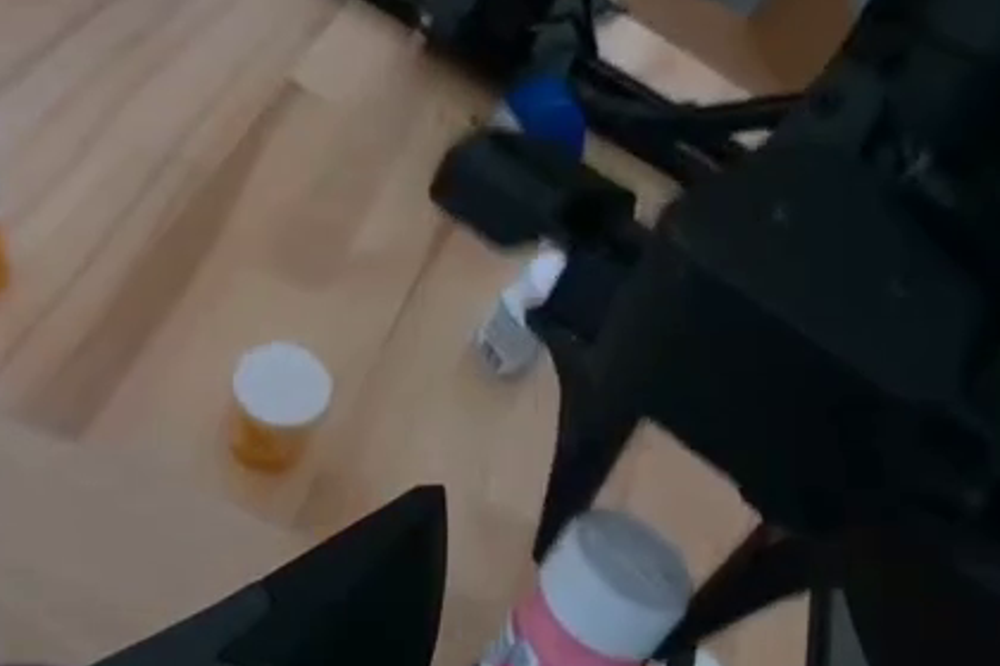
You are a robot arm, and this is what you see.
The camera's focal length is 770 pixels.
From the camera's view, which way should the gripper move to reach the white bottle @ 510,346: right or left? left
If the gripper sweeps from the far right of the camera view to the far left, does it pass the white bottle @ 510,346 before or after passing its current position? after
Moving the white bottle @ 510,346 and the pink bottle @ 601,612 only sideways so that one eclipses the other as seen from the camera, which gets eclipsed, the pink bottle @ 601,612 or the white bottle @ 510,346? the white bottle
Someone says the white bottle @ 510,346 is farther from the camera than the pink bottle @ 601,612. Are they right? yes
